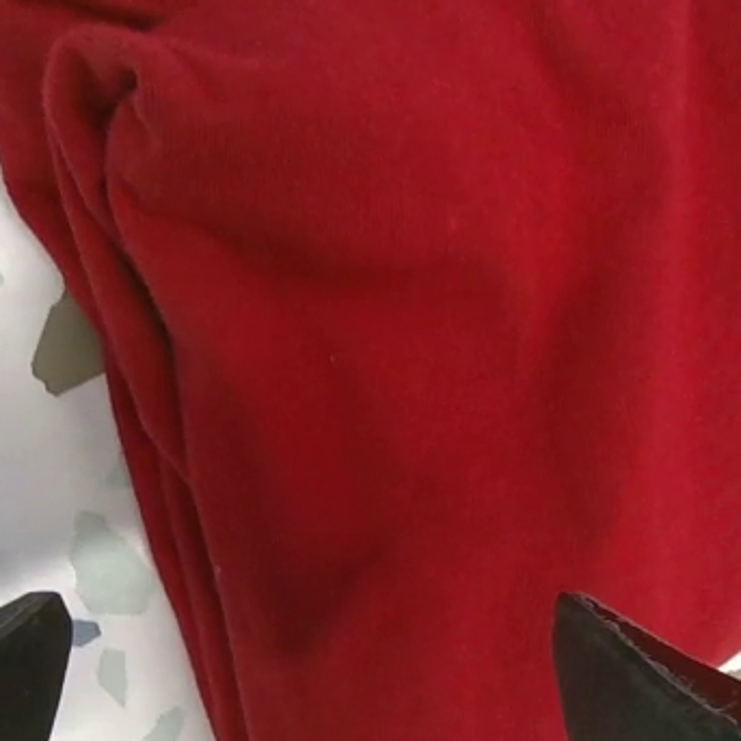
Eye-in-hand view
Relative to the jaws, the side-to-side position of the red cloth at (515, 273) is 3.9 centimetres to the right.
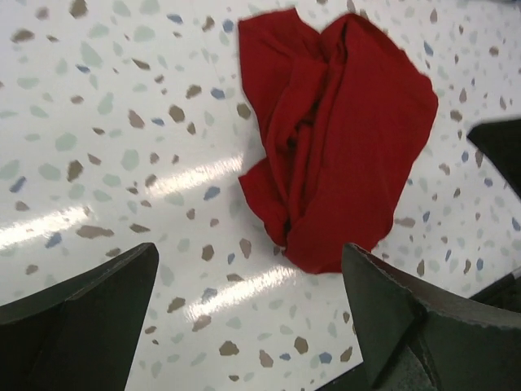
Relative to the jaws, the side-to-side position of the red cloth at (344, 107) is 8.6 centimetres to the right.
